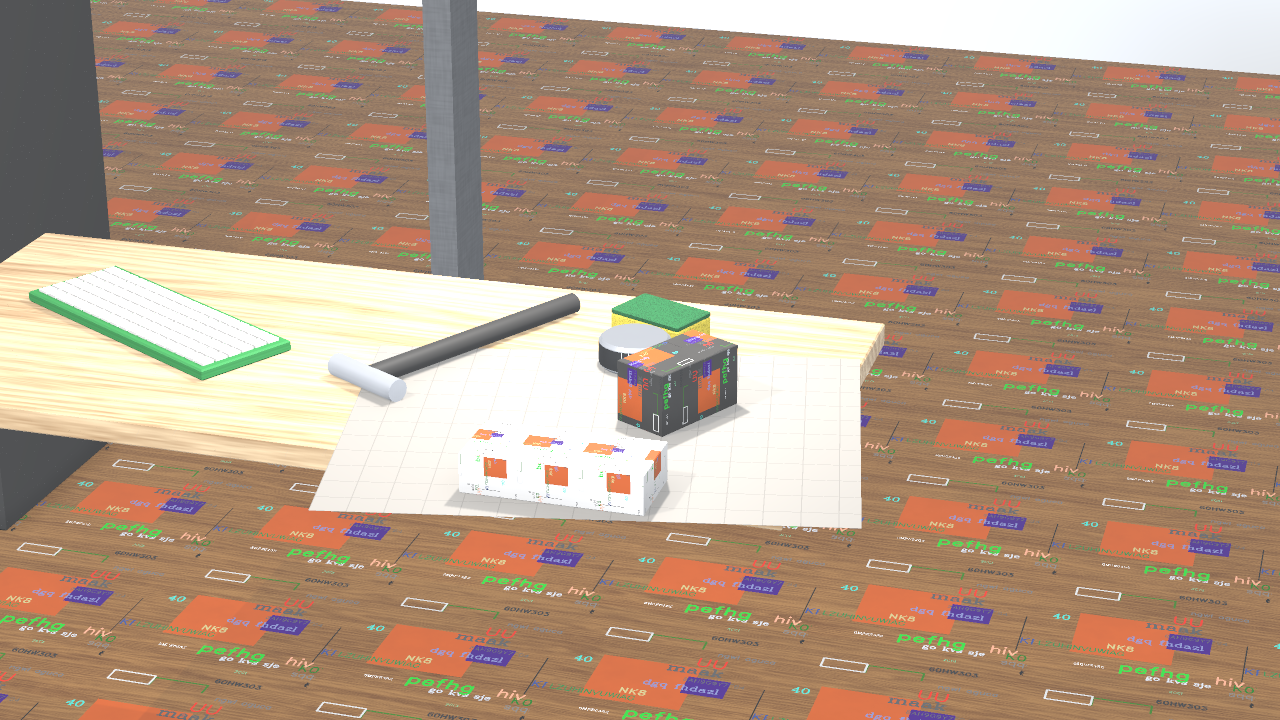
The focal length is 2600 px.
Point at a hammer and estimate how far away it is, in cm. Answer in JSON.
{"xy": [445, 348], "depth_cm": 304.4}
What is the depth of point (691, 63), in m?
7.221
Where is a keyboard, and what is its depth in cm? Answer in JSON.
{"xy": [160, 322], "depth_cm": 312.7}
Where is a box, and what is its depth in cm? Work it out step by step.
Pixel: (677, 382)
Opposite edges: (617, 408), (737, 358)
Apparent size = sqrt((737 - 617)^2 + (408 - 358)^2) = 130 px
Actual size ≈ 14.8 cm
Distance = focal length * actual size / apparent size = 2600 * 14.8 / 130 = 296.0 cm
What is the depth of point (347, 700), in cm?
401.8
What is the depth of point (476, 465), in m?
2.713
